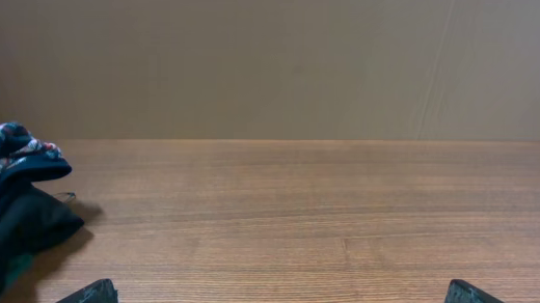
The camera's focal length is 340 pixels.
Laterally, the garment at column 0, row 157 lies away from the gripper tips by 28 cm left.
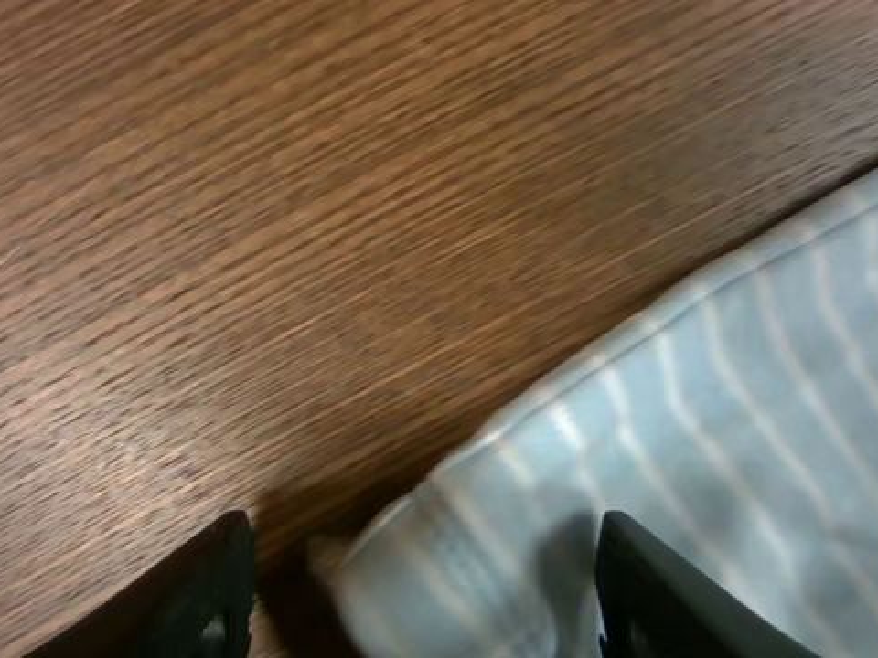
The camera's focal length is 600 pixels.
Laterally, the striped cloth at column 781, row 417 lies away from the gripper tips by 6 cm right.
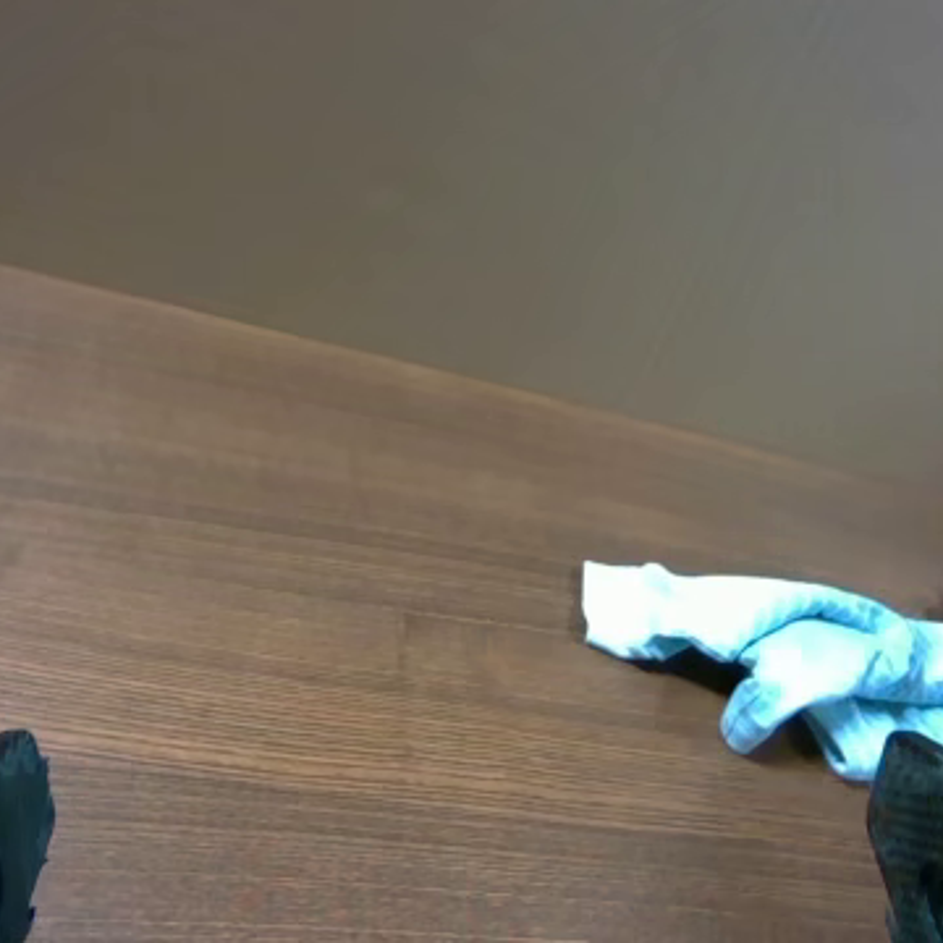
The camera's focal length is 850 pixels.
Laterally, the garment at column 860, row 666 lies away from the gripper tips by 18 cm right.
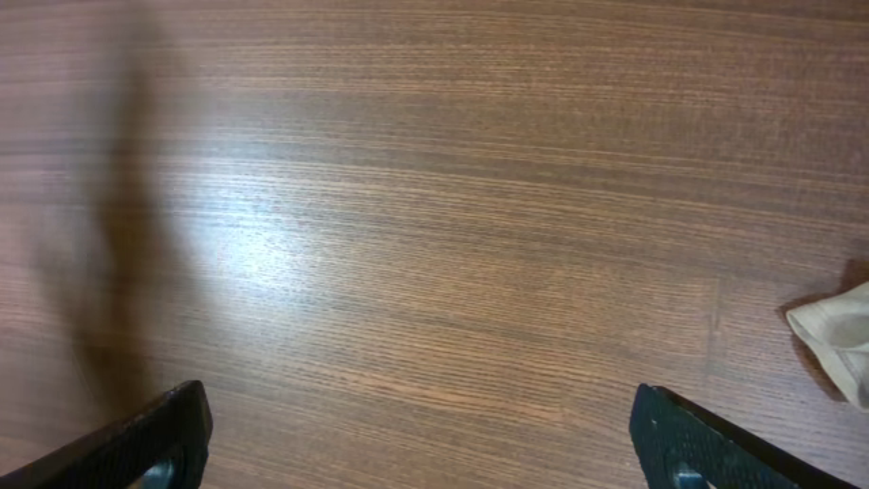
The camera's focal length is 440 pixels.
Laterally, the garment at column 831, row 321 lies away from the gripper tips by 21 cm right.
